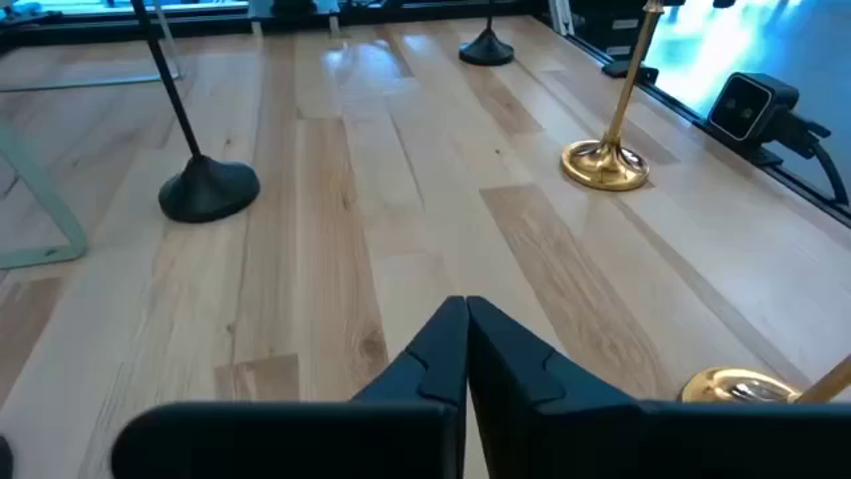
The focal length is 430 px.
Drag the gold holder near <599, 161> horizontally toward the nearest side edge of the frame. Which of its sides is at the front, right or left?
1. right
2. left
1
Which direction, right or left, would a camera pan that heads toward the gold holder near <599, 161>?
1. right
2. left
1
